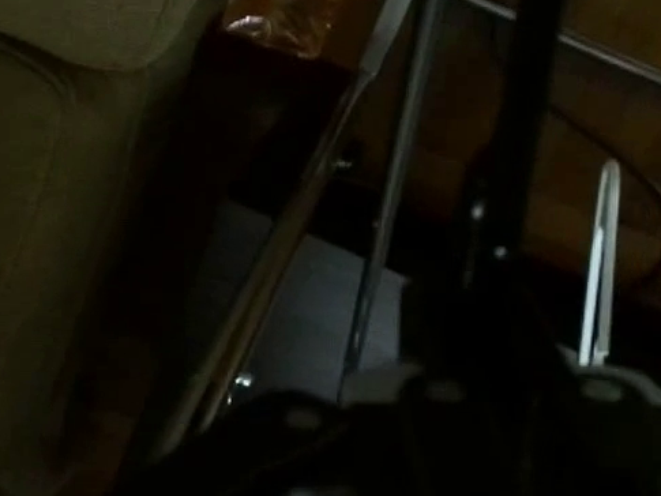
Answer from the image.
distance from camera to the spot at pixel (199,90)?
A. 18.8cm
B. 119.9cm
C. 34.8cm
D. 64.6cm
B.
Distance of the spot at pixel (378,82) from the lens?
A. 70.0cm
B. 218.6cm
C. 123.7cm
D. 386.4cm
C.
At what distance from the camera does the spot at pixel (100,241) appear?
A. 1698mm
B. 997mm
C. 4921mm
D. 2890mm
B.
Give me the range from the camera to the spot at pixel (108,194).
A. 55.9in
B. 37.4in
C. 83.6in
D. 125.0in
B.
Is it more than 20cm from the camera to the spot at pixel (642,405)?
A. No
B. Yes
A.
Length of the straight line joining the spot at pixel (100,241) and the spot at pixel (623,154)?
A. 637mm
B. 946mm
A.
